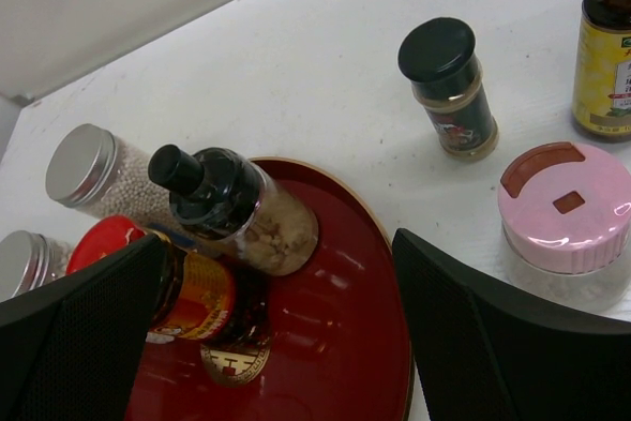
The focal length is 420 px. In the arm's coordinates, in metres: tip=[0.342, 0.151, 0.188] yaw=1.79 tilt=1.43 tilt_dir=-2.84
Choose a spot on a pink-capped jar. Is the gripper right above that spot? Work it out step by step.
Pink-capped jar: at (566, 206)
Where the gripper would land: (419, 326)
Offset right in the image ≈ 0.092 m
Offset up in the image ≈ 0.014 m
Image right, in the arm's axes = (cos(yaw), sin(yaw)) = (cos(1.79), sin(1.79)) = (-0.217, 0.976)
Image up, in the arm's axes = (-sin(yaw), cos(yaw)) = (-0.976, -0.217)
Move = offset right * image right + offset up * image up = 0.092 * (-0.217, 0.976) + 0.014 * (-0.976, -0.217) = (-0.034, 0.087) m
Target = tip + move = (0.342, 0.151) + (-0.034, 0.087) = (0.308, 0.238) m
Length of the move = sqrt((-0.034)^2 + 0.087^2) = 0.093 m
Lined up (within 0.02 m)? 0.093 >= 0.02, so no
